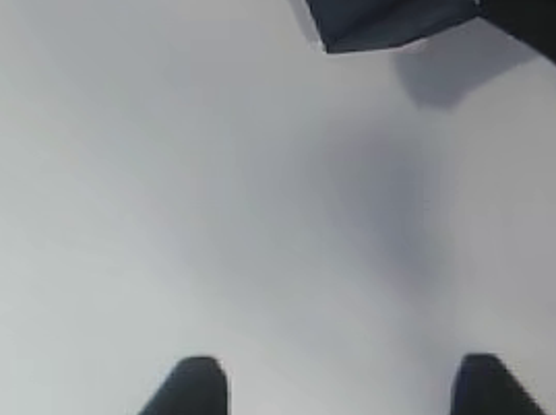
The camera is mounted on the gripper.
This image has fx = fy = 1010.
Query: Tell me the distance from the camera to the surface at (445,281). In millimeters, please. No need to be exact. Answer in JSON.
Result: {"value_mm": 452}
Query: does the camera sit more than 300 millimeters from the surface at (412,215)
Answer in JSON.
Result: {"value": true}
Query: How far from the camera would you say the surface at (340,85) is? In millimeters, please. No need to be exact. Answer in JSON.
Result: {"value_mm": 451}
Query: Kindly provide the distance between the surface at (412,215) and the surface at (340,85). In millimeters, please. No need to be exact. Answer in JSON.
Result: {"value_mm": 67}
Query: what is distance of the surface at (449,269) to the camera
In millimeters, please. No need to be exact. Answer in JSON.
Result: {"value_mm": 453}
